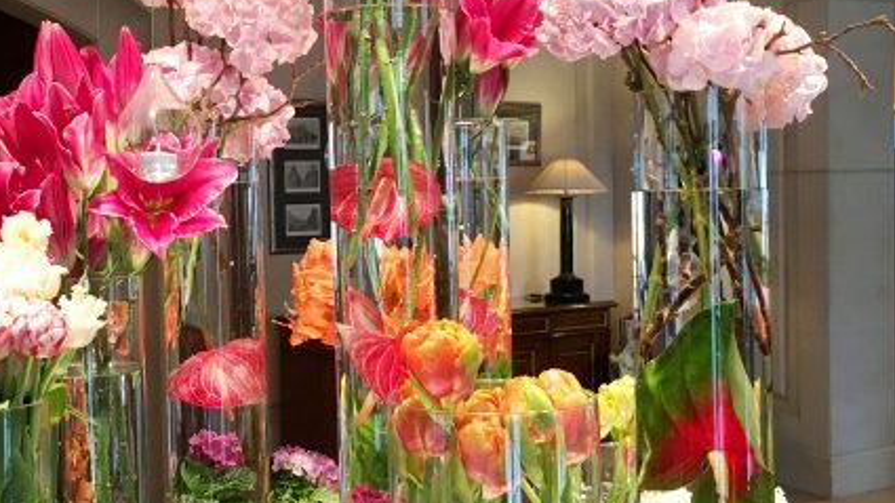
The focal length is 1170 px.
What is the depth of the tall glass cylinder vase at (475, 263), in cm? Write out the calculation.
Edges: (477, 117), (483, 375)
True size: about 21.1 cm
Size in the image = sqrt((483 - 477)^2 + (375 - 117)^2) = 258 px
Distance from the camera = focal length * true size / size in the image = 1170 * 21.1 / 258 = 95.7 cm
